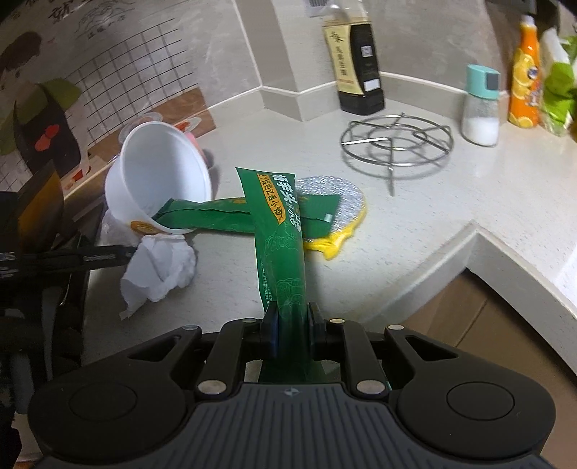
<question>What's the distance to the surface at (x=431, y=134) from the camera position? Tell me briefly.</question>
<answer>Close to 34.6 cm.</answer>
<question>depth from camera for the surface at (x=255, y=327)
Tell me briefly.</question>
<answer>Maybe 9.6 cm.</answer>
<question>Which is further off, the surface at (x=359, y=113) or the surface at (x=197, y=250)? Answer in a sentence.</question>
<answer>The surface at (x=359, y=113) is the more distant one.</answer>
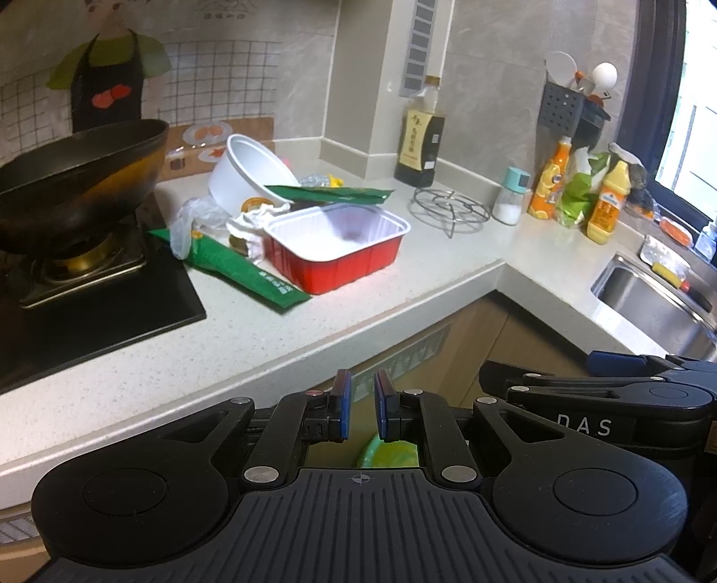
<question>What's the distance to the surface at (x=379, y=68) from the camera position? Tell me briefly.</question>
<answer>Close to 60.2 cm.</answer>
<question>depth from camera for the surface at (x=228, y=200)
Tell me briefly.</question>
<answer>Maybe 41.4 cm.</answer>
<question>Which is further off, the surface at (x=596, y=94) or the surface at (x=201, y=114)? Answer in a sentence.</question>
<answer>The surface at (x=201, y=114) is the more distant one.</answer>
